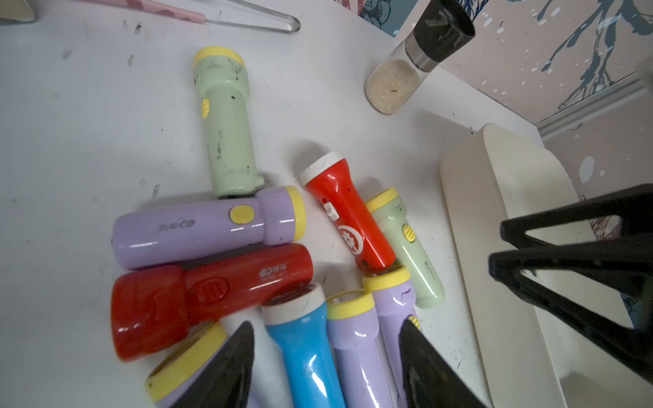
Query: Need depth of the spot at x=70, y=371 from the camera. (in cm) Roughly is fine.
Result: 13
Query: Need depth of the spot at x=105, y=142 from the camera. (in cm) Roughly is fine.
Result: 17
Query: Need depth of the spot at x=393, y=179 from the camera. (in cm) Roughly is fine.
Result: 31
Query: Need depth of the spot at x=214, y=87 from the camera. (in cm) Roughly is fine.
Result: 19
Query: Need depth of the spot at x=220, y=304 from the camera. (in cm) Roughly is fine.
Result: 14
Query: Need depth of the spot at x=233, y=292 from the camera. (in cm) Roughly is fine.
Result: 15
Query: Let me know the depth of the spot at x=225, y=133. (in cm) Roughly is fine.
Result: 18
